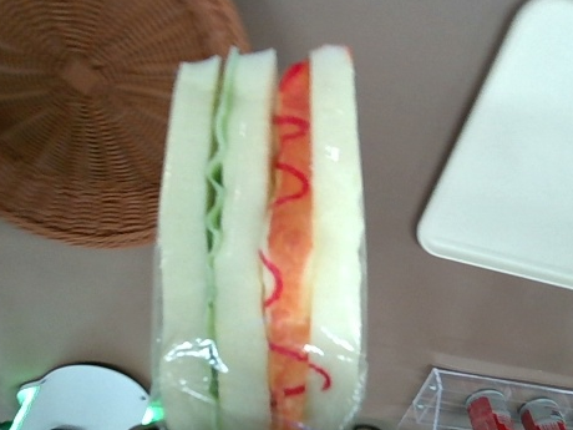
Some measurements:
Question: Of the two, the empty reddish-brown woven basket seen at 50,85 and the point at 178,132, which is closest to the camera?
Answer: point at 178,132

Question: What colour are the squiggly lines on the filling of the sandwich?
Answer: Red

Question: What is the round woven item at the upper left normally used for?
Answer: It is normally used for holding or serving items such as bread or fruit.

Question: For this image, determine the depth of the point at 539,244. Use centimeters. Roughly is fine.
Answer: 50

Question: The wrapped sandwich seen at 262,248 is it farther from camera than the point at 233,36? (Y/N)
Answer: N.

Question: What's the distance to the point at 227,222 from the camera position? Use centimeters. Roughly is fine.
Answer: 11

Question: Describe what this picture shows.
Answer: A sandwich in clear plastic wrap is seen up close above a grayish-brown surface, with a round woven basket, a white tray-like object, and a clear container holding cans around it.

